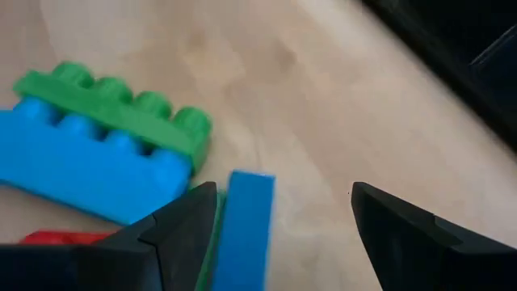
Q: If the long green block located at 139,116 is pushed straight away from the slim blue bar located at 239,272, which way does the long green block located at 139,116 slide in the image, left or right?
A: Left.
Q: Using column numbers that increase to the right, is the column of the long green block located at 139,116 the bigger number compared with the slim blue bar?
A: No.
